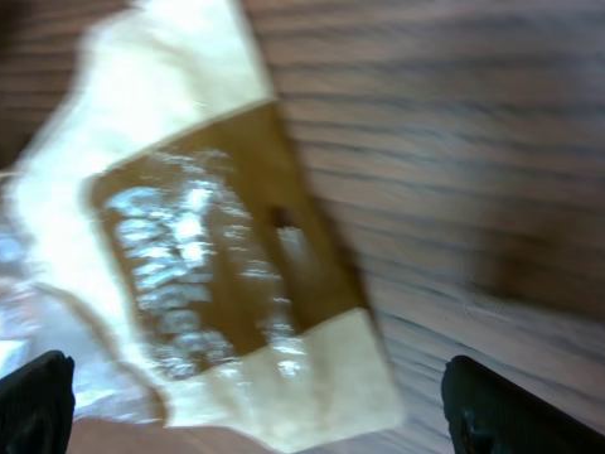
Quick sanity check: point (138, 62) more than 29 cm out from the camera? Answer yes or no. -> no
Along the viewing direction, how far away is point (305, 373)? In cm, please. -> 13.6 cm
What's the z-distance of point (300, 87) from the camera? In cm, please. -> 12.3 cm
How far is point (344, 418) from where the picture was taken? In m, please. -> 0.140 m
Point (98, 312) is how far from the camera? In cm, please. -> 14.0 cm
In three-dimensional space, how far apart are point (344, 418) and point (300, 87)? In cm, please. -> 10.9 cm
